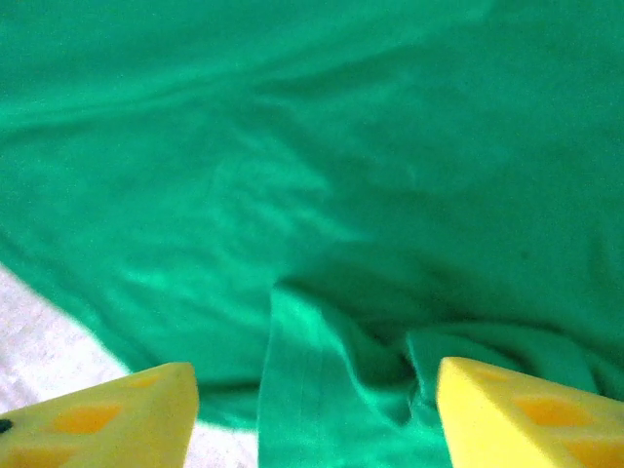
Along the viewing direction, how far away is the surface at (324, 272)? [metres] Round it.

0.13m.

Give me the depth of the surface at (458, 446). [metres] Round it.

0.08m.

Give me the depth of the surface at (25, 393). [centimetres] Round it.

19cm.

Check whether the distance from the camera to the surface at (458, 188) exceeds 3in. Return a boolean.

True

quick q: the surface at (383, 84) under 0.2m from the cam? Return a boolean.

True

